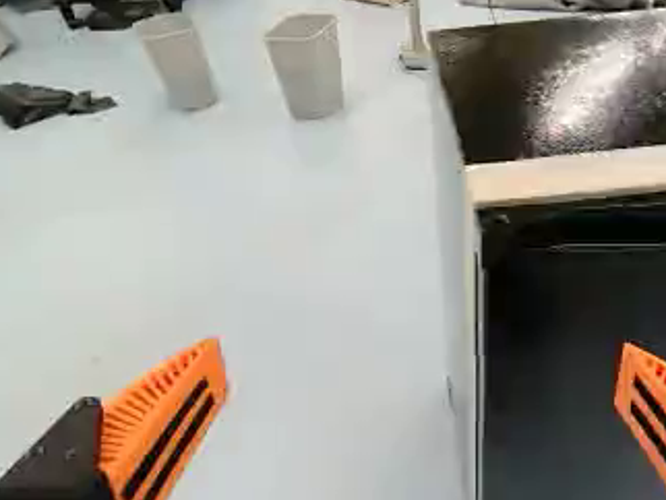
**Question:** The black fridge at pixel (633, 319) is it farther from camera than the surface at (216, 201)?
**Answer:** No

**Question:** Is the surface at (40, 77) farther from the camera than the surface at (598, 87), or is it the other way around?
**Answer:** The surface at (40, 77)

**Question:** Not the pixel distance, the real one: how far is the black fridge at pixel (633, 319) from the surface at (216, 201)? Roughly is fine. Don't use digits.
**Answer:** Six feet

**Question:** What's the 3D distance the surface at (143, 158) to the surface at (170, 46)? Roughly is fine. Don't use digits.
**Answer:** Two feet

**Question:** In three-dimensional space, how far apart are the surface at (40, 77) and the surface at (598, 87)? Roughly is fine. Don't use digits.
**Answer:** Twelve feet

**Question:** If you stretched a string from the surface at (391, 114) straight to the surface at (67, 127), how long would it be? Roughly is fine. Don't use digits.
**Answer:** Five feet

**Question:** Need to know if the surface at (67, 127) is further from the camera than the surface at (143, 158).
**Answer:** Yes

